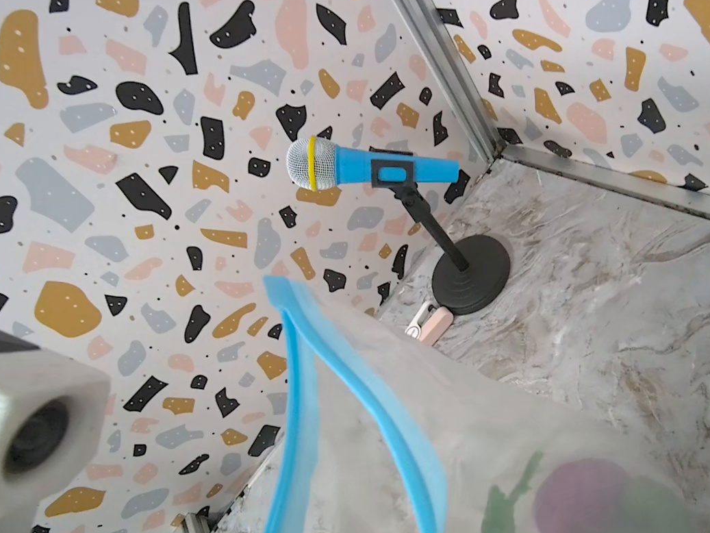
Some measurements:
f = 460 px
The 3D distance between the point at <662, 146> and the point at <252, 155> comes to 49.1 cm.
The 3D distance between the point at <8, 396> and the point at <139, 247> comes to 51.7 cm.
The 3D distance between the point at <238, 449> and the point at <659, 285> comes to 63.3 cm.
The point at <659, 285> and the point at <238, 449> differ in depth, and the closer of them is the point at <659, 285>.
Checking the point at <662, 146> against the point at <139, 247>, the farther from the camera turns out to be the point at <139, 247>.
Out of the point at <252, 155> and the point at <23, 166>, closest to the camera is the point at <23, 166>.
